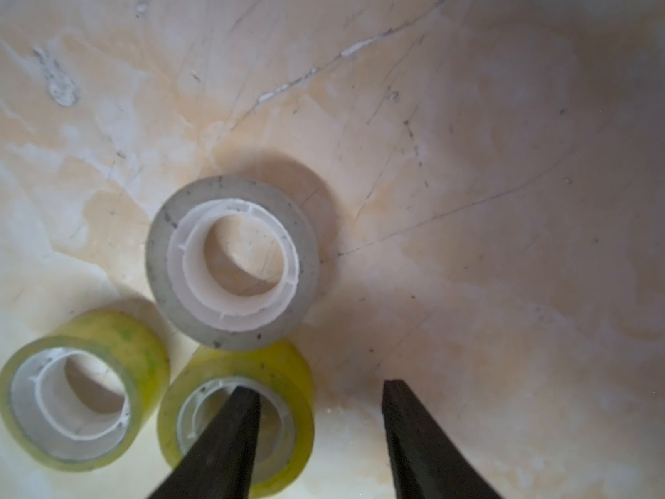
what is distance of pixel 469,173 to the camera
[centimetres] 9.5 cm
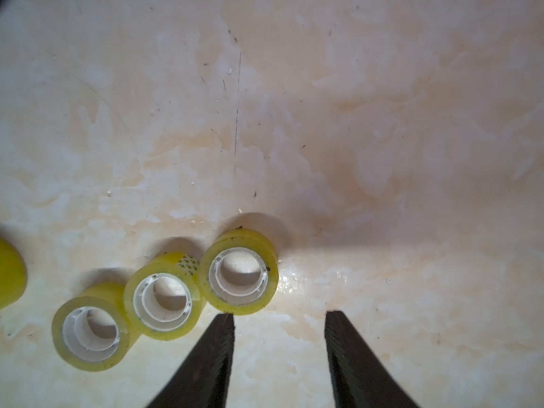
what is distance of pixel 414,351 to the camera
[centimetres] 16.9 cm
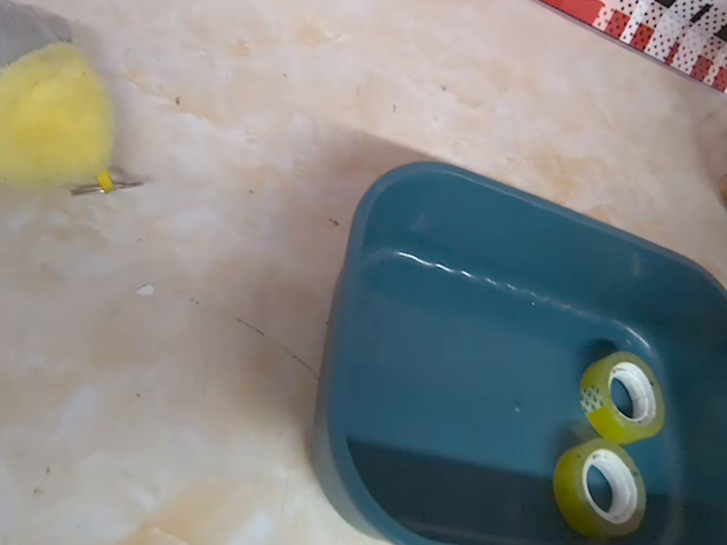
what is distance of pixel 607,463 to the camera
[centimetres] 30.6 cm
